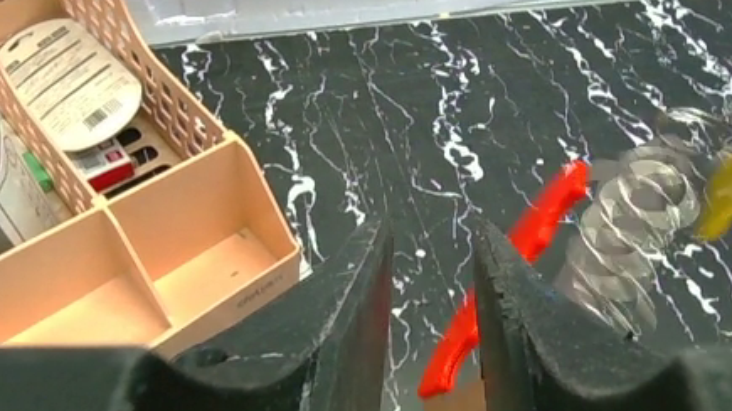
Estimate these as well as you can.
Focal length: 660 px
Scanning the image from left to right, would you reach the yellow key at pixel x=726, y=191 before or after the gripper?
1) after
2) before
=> 1
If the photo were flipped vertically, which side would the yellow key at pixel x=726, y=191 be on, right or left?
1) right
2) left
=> 1
